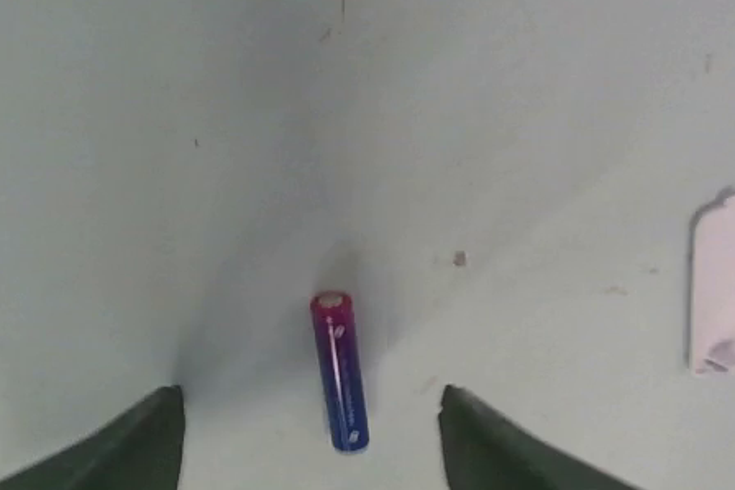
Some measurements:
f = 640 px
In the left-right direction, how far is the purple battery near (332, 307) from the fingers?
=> Looks like 0.005 m to the right.
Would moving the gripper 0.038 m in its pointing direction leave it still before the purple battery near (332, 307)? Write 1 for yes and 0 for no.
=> 0
